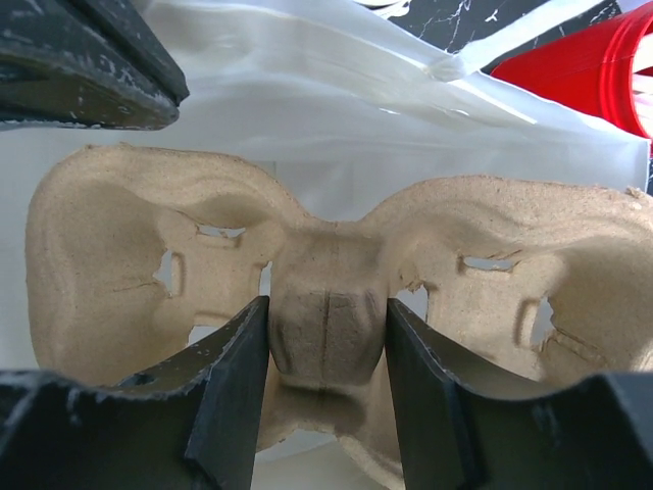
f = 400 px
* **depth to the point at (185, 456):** 0.06 m
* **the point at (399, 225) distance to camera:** 0.12 m
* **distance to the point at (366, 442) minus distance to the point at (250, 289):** -0.03 m
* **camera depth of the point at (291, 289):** 0.12 m
